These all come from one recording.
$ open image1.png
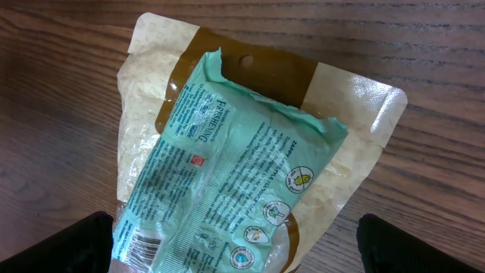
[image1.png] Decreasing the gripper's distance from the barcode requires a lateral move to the left.
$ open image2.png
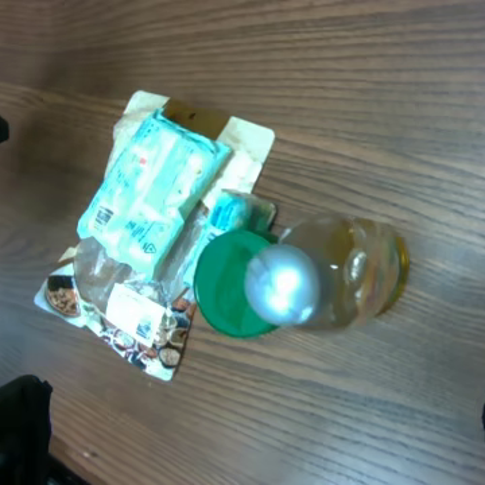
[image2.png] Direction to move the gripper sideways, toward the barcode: left.
